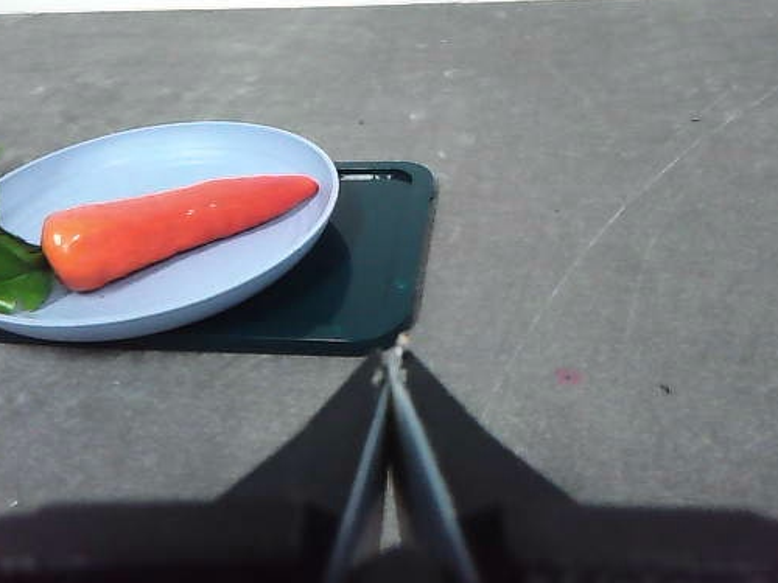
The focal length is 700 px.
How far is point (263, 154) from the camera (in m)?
0.423
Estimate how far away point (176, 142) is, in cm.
43.7
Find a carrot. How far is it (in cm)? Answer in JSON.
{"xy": [95, 243], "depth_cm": 31.8}
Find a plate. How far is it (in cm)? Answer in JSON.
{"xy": [210, 269], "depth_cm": 34.7}
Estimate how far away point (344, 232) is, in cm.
37.5
